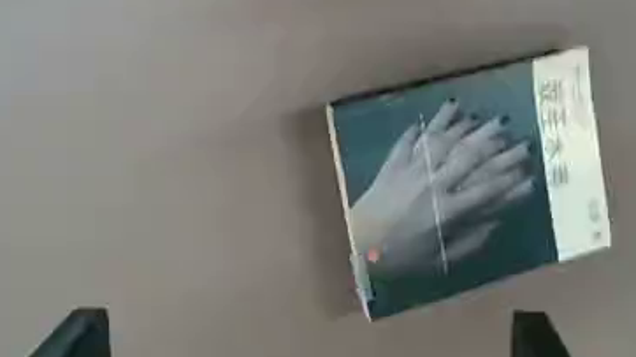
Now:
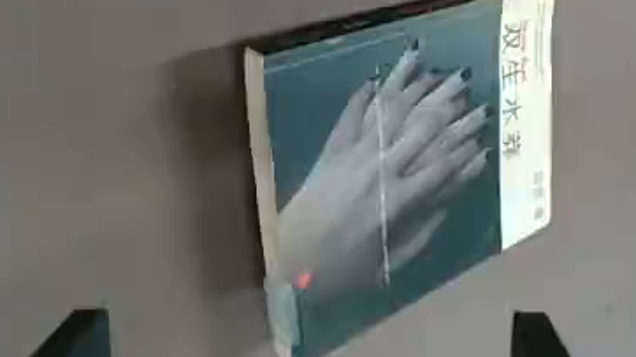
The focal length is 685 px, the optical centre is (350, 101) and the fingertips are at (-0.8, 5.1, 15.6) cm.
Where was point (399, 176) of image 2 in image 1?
[448, 192]
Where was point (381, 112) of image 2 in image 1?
[427, 145]
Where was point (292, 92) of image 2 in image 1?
[357, 130]
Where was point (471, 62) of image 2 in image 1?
[509, 111]
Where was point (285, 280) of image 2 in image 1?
[359, 254]
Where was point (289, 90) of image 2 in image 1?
[354, 129]
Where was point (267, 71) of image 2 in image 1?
[336, 116]
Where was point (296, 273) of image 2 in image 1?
[367, 250]
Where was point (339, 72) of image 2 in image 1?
[395, 118]
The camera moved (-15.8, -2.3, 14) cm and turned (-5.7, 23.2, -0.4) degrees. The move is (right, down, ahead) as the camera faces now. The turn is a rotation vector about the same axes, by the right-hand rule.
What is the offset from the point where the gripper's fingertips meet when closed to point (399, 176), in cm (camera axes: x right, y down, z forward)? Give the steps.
Match in image 1: (448, 192)
Lens distortion: small
Corrected for the turn = (448, 192) rotated by (5.7, -23.2, 0.4) degrees = (165, 124)
Disparity in x = 165 - 399 = -234 px
Pixels from centre = 165 - 350 = -185 px
Depth = (focal length * move right - pixels from centre * move ahead) / disparity = (685 * (-15.8) - (-185) * 14) / (-234) = (-10823 - (-2590)) / (-234) = -8233 / (-234) = 35.2 cm
Right of the camera = (x - centre x) * depth / focal length = (399 - 350) * 35.2 / 685 = 2.5 cm
Down from the camera = (y - centre y) * depth / focal length = (176 - 101) * 35.2 / 685 = 3.9 cm
Offset = (right, down, depth) - fingertips = (2.5, 3.9, 35.2) - (-0.8, 5.1, 15.6) = (3.3, -1.2, 19.6) cm
Between the fingers? no
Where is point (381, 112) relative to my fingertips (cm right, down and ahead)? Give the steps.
Match in image 1: (427, 145)
Lens distortion: small
Corrected for the turn = (427, 145) rotated by (5.7, -23.2, 0.4) degrees = (143, 76)
Disparity in x = 143 - 381 = -238 px
Pixels from centre = 143 - 350 = -207 px
Depth = (focal length * move right - pixels from centre * move ahead) / disparity = (685 * (-15.8) - (-207) * 14) / (-238) = (-10823 - (-2898)) / (-238) = -7925 / (-238) = 33.3 cm
Right of the camera = (x - centre x) * depth / focal length = (381 - 350) * 33.3 / 685 = 1.5 cm
Down from the camera = (y - centre y) * depth / focal length = (112 - 101) * 33.3 / 685 = 0.5 cm
Offset = (right, down, depth) - fingertips = (1.5, 0.5, 33.3) - (-0.8, 5.1, 15.6) = (2.3, -4.6, 17.7) cm
Between the fingers? no
